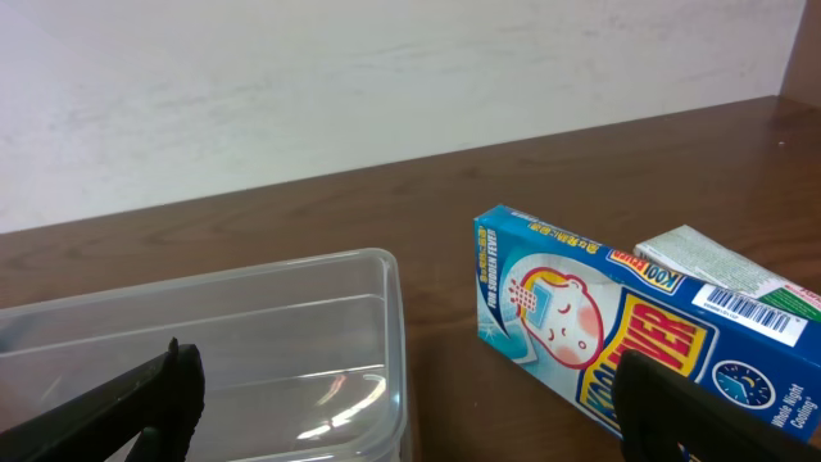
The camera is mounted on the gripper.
1. How far forward is the barcode located at column 734, row 302, measured from the fingertips along where the gripper points? Tell me briefly.
Still 7.1 centimetres.
2. To center the gripper on the barcode located at column 734, row 302, go left or right? Tell me briefly.
Right, I think.
